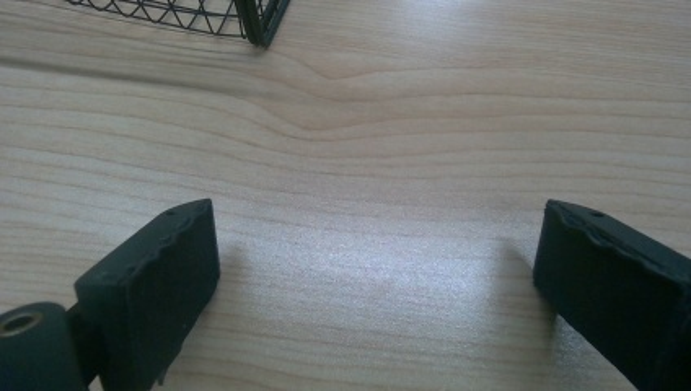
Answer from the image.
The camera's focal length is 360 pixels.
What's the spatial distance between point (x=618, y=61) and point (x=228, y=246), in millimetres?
163 millimetres
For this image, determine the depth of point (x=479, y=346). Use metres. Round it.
0.10 metres
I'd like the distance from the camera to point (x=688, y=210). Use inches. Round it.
4 inches
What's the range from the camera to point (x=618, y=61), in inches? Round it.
6 inches
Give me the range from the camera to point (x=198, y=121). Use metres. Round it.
0.13 metres
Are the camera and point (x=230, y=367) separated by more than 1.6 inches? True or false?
true
